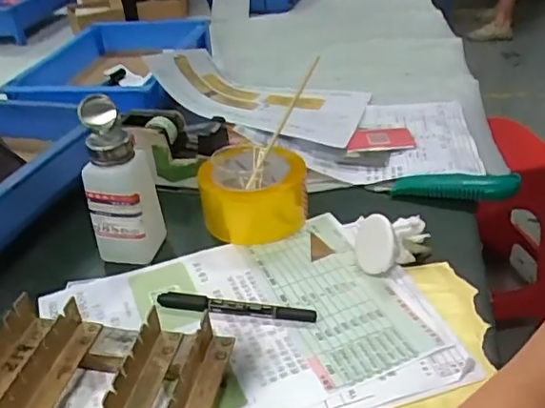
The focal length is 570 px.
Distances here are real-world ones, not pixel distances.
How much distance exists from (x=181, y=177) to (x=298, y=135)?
0.153 metres

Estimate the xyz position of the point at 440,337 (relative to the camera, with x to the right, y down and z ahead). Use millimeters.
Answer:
(130, 103, 437)

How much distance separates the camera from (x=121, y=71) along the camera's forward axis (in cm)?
82.3

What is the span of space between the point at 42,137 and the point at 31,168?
167 mm

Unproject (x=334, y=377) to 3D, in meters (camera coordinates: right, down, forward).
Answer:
(0.046, 0.127, 0.416)

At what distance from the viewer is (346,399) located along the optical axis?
1.313ft

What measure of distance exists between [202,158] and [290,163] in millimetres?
100

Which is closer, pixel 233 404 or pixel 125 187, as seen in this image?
pixel 233 404

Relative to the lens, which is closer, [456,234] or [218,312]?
[218,312]

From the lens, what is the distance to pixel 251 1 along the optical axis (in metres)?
1.104

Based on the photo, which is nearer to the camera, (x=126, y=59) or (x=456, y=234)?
(x=456, y=234)

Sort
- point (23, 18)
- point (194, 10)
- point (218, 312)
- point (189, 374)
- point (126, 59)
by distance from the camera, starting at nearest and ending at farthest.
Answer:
point (189, 374) < point (218, 312) < point (126, 59) < point (23, 18) < point (194, 10)

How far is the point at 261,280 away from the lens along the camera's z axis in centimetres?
50.9

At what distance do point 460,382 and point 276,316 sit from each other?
0.150 m

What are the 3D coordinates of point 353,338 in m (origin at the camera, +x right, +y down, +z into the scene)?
(0.064, 0.106, 0.445)

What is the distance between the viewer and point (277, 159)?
0.576 meters

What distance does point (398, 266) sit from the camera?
506 millimetres

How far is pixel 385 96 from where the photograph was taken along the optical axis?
81.3 centimetres

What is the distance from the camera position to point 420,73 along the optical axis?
87.6cm

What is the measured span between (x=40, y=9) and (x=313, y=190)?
779 mm

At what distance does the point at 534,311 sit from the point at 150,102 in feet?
3.691

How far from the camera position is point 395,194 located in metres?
0.611

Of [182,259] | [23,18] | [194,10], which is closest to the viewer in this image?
[182,259]
